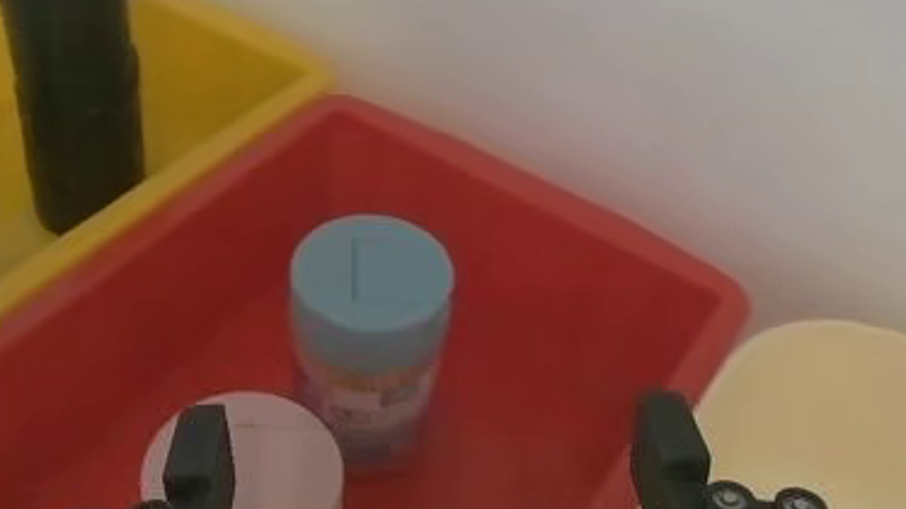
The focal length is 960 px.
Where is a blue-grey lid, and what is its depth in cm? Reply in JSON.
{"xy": [371, 275], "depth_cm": 28.3}
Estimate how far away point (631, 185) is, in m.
0.366
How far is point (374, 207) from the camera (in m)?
0.388
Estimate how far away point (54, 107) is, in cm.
35.0
